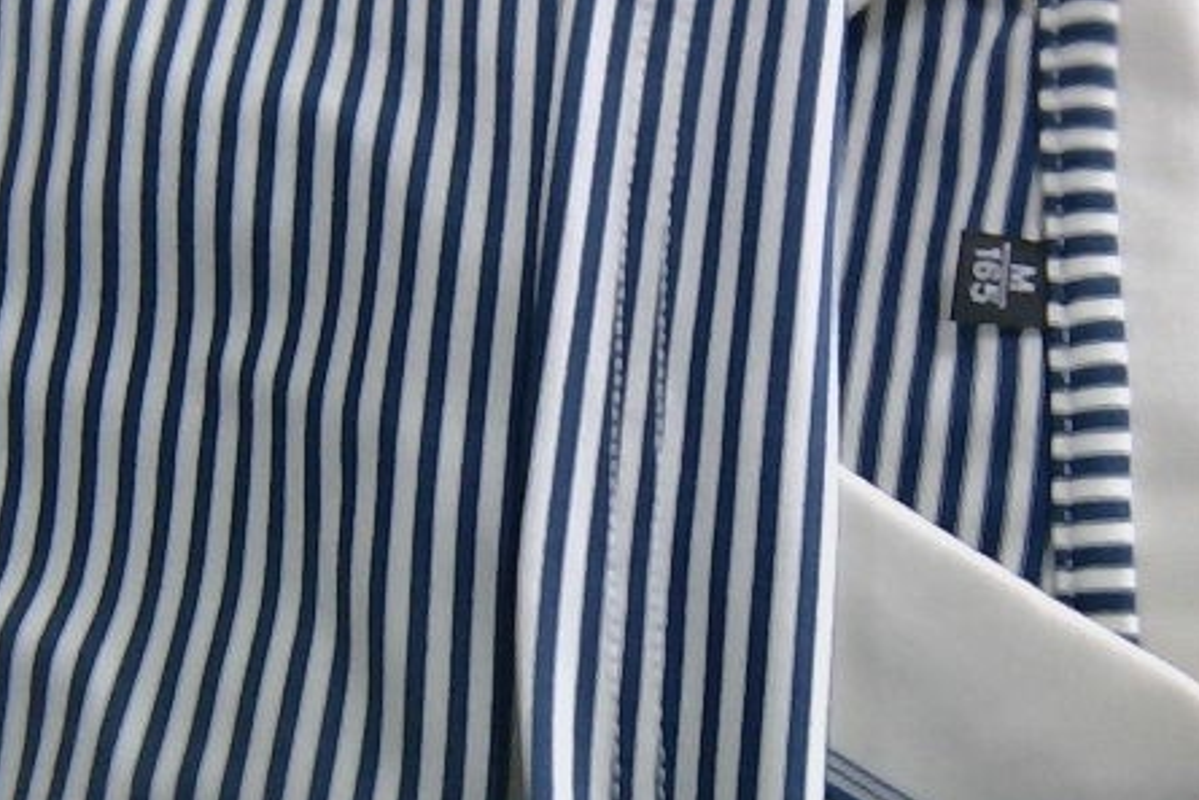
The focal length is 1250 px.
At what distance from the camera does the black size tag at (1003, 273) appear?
0.187 meters

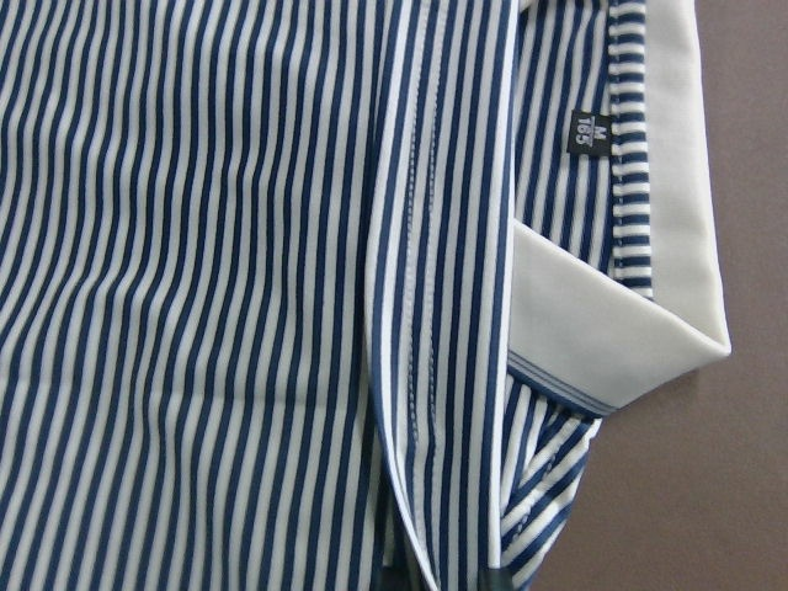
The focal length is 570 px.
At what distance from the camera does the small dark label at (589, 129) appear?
0.184 meters

